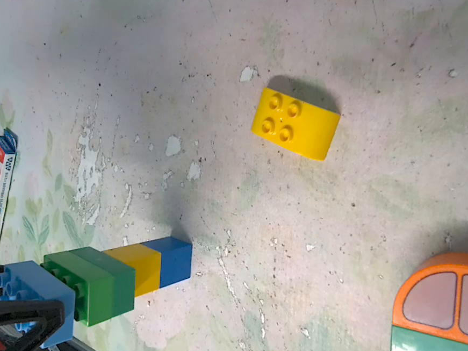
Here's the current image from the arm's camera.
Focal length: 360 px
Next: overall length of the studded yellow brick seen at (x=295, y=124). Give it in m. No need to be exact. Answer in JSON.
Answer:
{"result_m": 0.06}
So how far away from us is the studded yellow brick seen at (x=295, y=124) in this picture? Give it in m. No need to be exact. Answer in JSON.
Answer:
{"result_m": 0.25}
